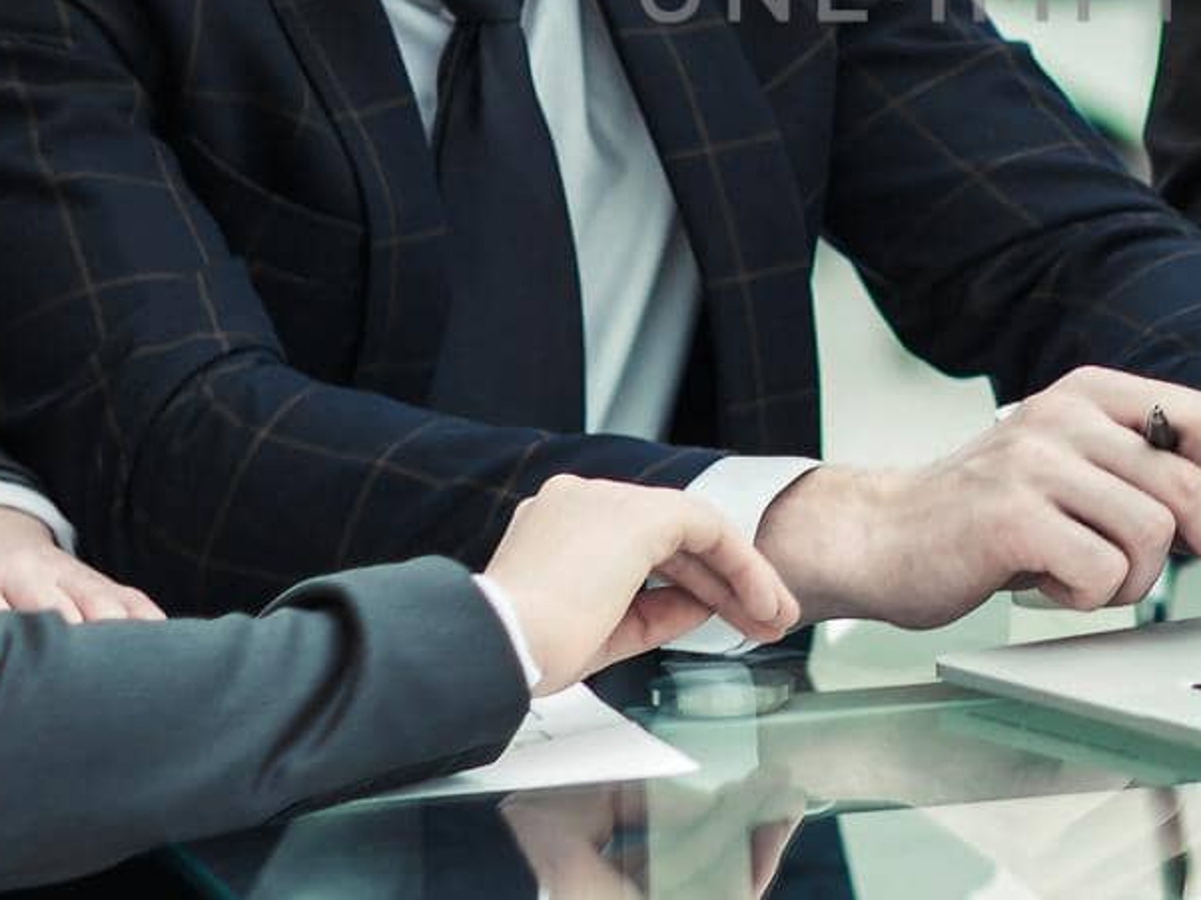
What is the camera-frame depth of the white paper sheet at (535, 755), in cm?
231.9
